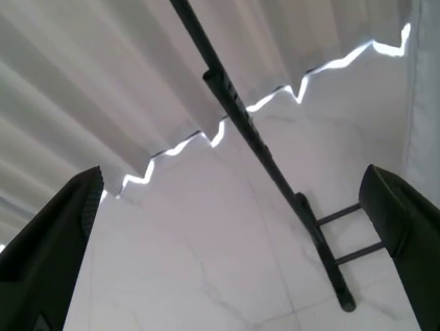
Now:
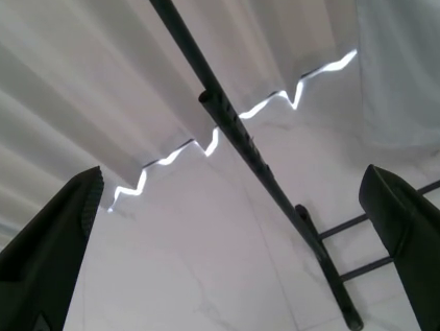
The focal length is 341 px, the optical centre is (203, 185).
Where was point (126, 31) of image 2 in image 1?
[139, 24]
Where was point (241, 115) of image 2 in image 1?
[247, 106]
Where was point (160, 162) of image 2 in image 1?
[167, 152]
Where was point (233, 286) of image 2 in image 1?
[233, 269]
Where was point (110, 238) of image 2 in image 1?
[117, 223]
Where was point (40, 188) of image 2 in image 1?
[52, 171]
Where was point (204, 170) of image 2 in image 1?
[210, 161]
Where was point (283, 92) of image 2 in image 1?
[288, 87]
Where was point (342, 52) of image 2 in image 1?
[346, 50]
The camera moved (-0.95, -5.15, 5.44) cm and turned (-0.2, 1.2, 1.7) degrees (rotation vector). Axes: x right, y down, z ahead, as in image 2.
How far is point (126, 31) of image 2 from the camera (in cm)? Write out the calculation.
Match in image 1: (139, 24)
Lens distortion: small
Corrected for the turn = (139, 24) rotated by (0.2, -1.2, -1.7) degrees = (127, 24)
Parallax in y = 24 - 31 = -7 px, too small to triangulate
Depth ~ 107.3 cm
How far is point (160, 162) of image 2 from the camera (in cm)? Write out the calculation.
Match in image 1: (167, 152)
Lens distortion: small
Corrected for the turn = (167, 152) rotated by (0.2, -1.2, -1.7) degrees = (159, 152)
Parallax in y = 152 - 162 = -10 px
Pixels from centre = 152 - 185 = -33 px
Depth = (focal length * move down - pixels from centre * move ahead) / parallax = (341 * (-5.15) - (-33) * 5.44) / (-10) = (-1756.15 - (-179.52)) / (-10) = -1576.63 / (-10) = 157.7 cm
